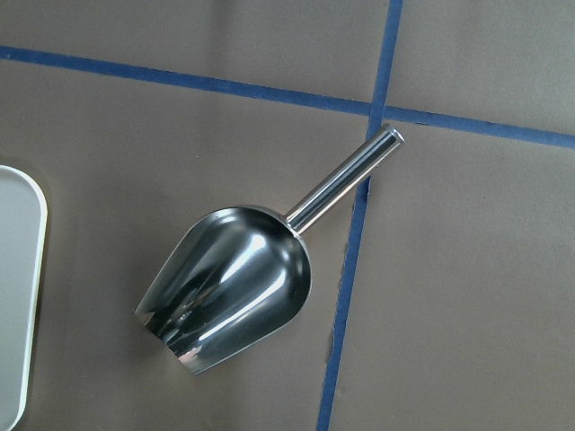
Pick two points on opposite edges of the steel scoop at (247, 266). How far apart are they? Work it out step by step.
Actual size ≈ 23.2 cm
Edge pixels: (168, 346), (389, 126)
Size in the image = sqrt((389 - 168)^2 + (346 - 126)^2) = 312 px
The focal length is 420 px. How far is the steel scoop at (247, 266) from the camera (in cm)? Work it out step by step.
Distance = focal length * actual size / size in the image = 420 * 23.2 / 312 = 31.2 cm
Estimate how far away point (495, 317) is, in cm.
34.0
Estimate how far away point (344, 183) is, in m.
0.280
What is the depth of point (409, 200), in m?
0.331
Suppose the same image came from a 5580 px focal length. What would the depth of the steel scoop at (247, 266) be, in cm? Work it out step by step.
Distance = focal length * actual size / size in the image = 5580 * 23.2 / 312 = 414.9 cm
